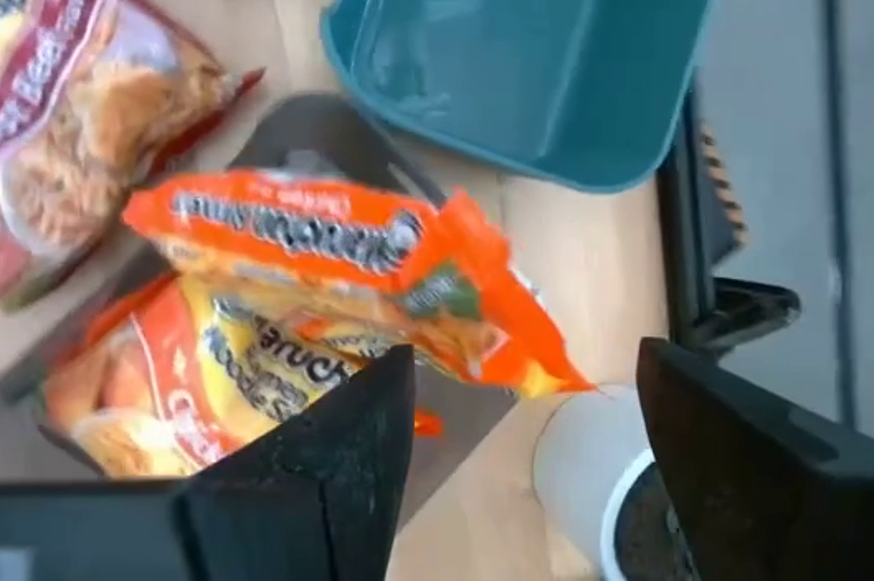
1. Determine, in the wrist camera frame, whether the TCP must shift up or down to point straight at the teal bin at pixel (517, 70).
up
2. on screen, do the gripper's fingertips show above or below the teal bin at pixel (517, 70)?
below
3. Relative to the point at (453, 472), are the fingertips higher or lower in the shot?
higher
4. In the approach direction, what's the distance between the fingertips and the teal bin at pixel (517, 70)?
8.0 inches
